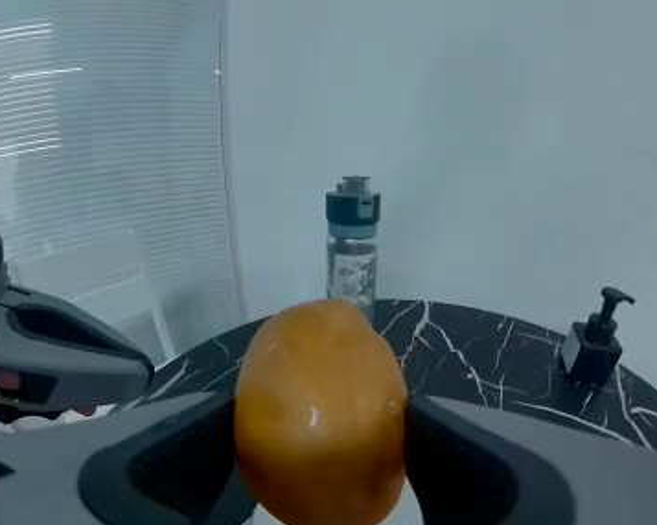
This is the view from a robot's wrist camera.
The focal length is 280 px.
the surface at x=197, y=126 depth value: 87.6 cm
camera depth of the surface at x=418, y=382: 35.5 cm
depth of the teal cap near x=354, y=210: 32.1 cm
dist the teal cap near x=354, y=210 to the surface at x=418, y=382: 24.6 cm
